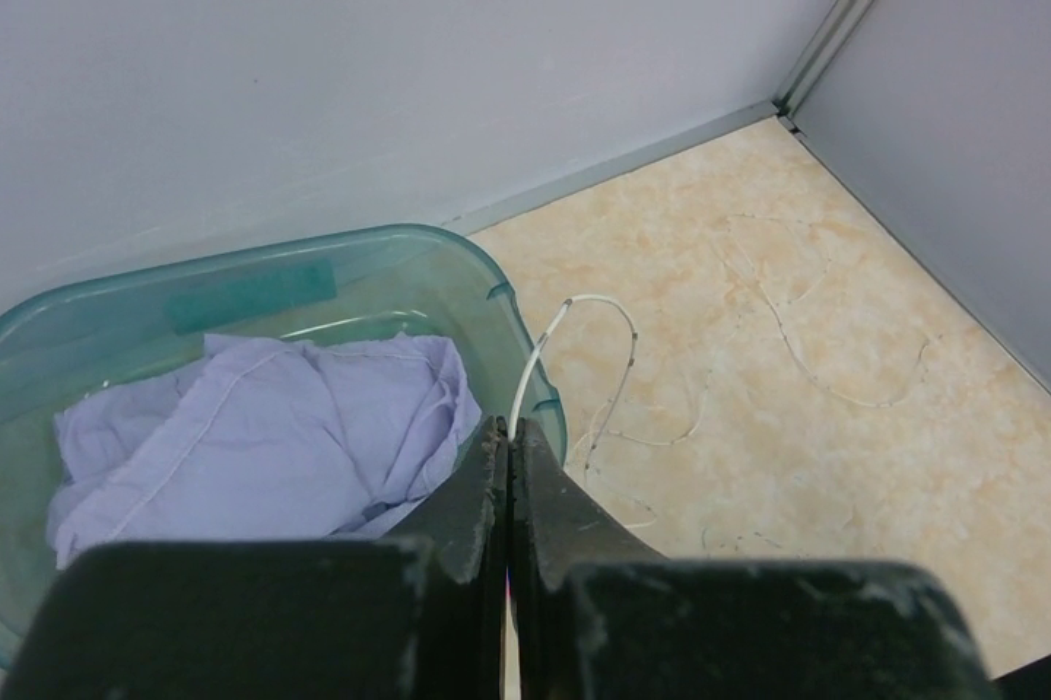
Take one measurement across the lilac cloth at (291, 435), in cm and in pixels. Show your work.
Real span: about 27.2 cm
Edges: (62, 459), (479, 416)
Apparent span = sqrt((479 - 62)^2 + (459 - 416)^2) = 419 px
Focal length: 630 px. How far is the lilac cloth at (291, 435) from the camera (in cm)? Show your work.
Distance from the camera = focal length * real span / apparent span = 630 * 27.2 / 419 = 40.9 cm
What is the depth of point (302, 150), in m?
0.458
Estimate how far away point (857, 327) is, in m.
0.636
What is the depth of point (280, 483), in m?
0.385
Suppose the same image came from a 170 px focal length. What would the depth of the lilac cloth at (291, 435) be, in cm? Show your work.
Distance from the camera = focal length * real span / apparent span = 170 * 27.2 / 419 = 11.0 cm
